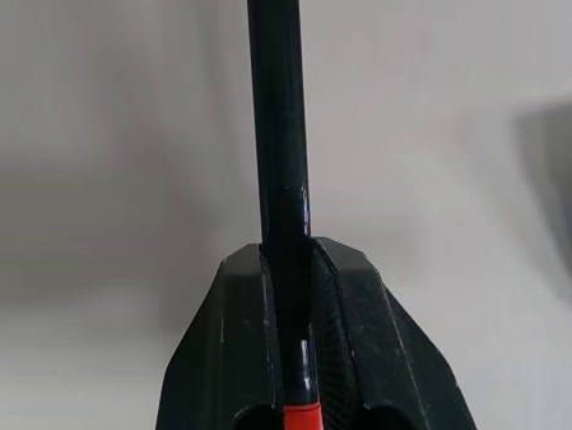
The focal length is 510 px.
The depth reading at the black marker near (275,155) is 9 centimetres.
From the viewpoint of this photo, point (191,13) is 11 centimetres away.
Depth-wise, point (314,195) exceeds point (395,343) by 5 centimetres.
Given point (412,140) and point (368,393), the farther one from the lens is point (412,140).
